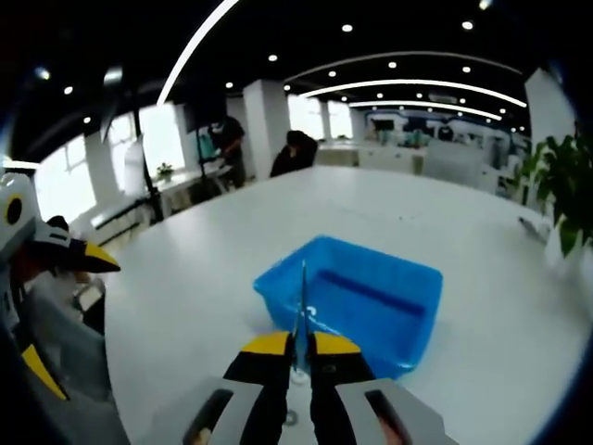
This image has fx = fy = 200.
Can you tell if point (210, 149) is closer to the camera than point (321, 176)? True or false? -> false
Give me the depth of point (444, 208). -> approximately 441 millimetres
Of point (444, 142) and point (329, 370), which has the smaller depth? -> point (329, 370)
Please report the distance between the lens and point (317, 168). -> approximately 1084 millimetres
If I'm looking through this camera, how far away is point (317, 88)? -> approximately 4152 millimetres
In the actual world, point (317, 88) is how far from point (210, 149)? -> approximately 4275 millimetres
